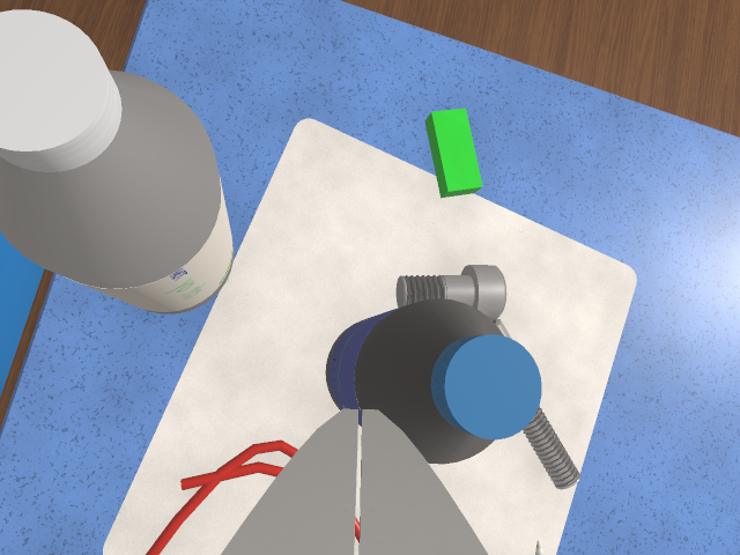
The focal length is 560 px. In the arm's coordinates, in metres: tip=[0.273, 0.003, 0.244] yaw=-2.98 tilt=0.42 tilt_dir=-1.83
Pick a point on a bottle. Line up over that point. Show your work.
Bottle: at (428, 379)
Spot straight below the gripper: (301, 386)
Offset right in the image ≈ 0.029 m
Offset up in the image ≈ 0.010 m
Image right, in the arm's axes = (cos(yaw), sin(yaw)) = (cos(-2.98), sin(-2.98)) = (-0.987, -0.161)
Image up, in the arm's axes = (-sin(yaw), cos(yaw)) = (0.161, -0.987)
Move = offset right · image right + offset up · image up = 0.029 · (-0.987, -0.161) + 0.010 · (0.161, -0.987) = (-0.027, -0.015) m
Target = tip + move = (0.273, 0.003) + (-0.027, -0.015) = (0.246, -0.012) m
Length of the move = √((-0.027)² + (-0.015)²) = 0.031 m
Lined up to begin with (within 0.02 m)? 0.031 ≥ 0.02, so no
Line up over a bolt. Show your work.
Bolt: at (463, 288)
Spot straight below the gripper: (301, 386)
Offset right in the image ≈ 0.083 m
Offset up in the image ≈ 0.055 m
Image right, in the arm's axes = (cos(yaw), sin(yaw)) = (cos(-2.98), sin(-2.98)) = (-0.987, -0.161)
Image up, in the arm's axes = (-sin(yaw), cos(yaw)) = (0.161, -0.987)
Move = offset right · image right + offset up · image up = 0.083 · (-0.987, -0.161) + 0.055 · (0.161, -0.987) = (-0.073, -0.068) m
Target = tip + move = (0.273, 0.003) + (-0.073, -0.068) = (0.200, -0.065) m
Length of the move = √((-0.073)² + (-0.068)²) = 0.100 m
Lined up to begin with (within 0.02 m)? 0.100 ≥ 0.02, so no
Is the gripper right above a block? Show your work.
Block: at (453, 153)
Spot straight below the gripper: (301, 386)
Offset right in the image ≈ 0.081 m
Offset up in the image ≈ 0.136 m
Image right, in the arm's axes = (cos(yaw), sin(yaw)) = (cos(-2.98), sin(-2.98)) = (-0.987, -0.161)
Image up, in the arm's axes = (-sin(yaw), cos(yaw)) = (0.161, -0.987)
Move = offset right · image right + offset up · image up = 0.081 · (-0.987, -0.161) + 0.136 · (0.161, -0.987) = (-0.058, -0.147) m
Target = tip + move = (0.273, 0.003) + (-0.058, -0.147) = (0.215, -0.144) m
Length of the move = √((-0.058)² + (-0.147)²) = 0.158 m
Lined up (within 0.02 m)? 0.158 ≥ 0.02, so no
